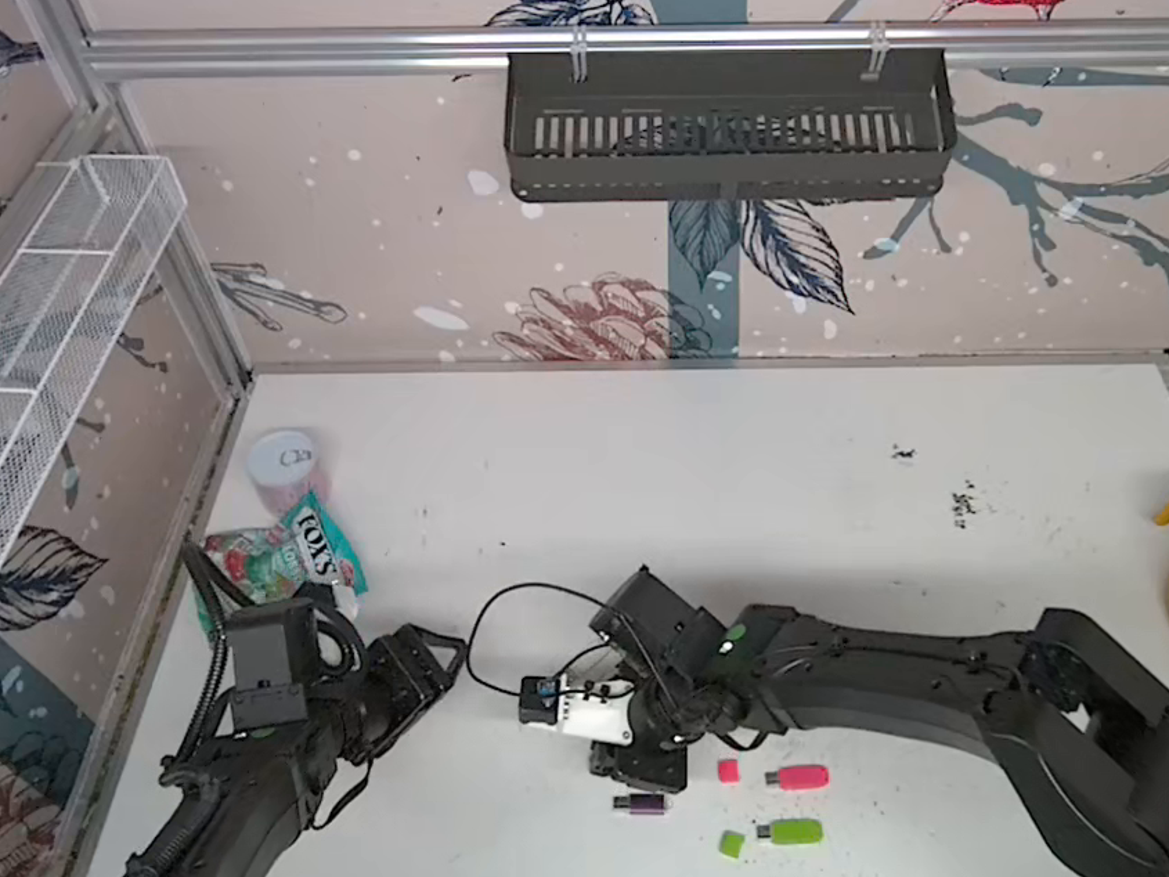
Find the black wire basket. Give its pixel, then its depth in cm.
(689, 123), 108.1 cm
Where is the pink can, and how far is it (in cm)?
(287, 468), 107.5 cm
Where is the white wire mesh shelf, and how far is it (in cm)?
(2, 371), 80.0 cm
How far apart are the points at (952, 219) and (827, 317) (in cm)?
18.8
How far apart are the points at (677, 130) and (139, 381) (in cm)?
64.5
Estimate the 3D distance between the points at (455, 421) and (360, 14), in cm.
45.9
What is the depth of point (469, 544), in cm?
106.8
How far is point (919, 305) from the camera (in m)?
1.224
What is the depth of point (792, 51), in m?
0.917
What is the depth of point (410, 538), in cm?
107.6
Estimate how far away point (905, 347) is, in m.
1.257
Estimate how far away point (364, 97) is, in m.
1.018
